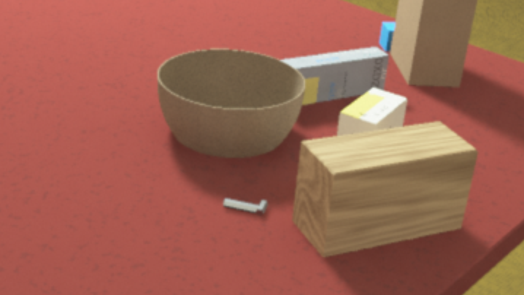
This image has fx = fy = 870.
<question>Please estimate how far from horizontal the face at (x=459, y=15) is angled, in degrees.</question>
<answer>90°.</answer>
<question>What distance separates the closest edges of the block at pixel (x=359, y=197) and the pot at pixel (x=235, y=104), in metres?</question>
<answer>0.102 metres.</answer>
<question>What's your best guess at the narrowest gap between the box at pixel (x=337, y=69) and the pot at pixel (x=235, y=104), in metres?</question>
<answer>0.008 metres.</answer>
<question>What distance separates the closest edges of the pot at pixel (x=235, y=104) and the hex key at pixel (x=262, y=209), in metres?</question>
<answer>0.077 metres.</answer>
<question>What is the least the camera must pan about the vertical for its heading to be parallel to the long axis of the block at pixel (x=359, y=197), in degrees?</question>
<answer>63°.</answer>
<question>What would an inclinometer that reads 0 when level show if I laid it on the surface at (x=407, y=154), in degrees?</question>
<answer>2°.</answer>
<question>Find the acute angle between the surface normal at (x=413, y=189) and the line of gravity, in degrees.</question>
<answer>90°.</answer>
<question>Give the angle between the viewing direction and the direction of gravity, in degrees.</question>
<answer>62°.</answer>
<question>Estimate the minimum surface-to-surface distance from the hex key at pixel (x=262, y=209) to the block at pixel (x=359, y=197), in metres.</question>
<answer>0.026 metres.</answer>
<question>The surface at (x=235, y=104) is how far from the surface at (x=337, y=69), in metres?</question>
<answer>0.124 metres.</answer>
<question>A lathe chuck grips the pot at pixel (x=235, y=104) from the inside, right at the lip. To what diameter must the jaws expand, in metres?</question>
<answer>0.146 metres.</answer>
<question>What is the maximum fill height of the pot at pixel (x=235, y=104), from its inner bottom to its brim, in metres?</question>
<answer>0.059 metres.</answer>
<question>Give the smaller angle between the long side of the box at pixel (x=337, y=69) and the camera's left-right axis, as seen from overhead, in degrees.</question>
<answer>29°.</answer>
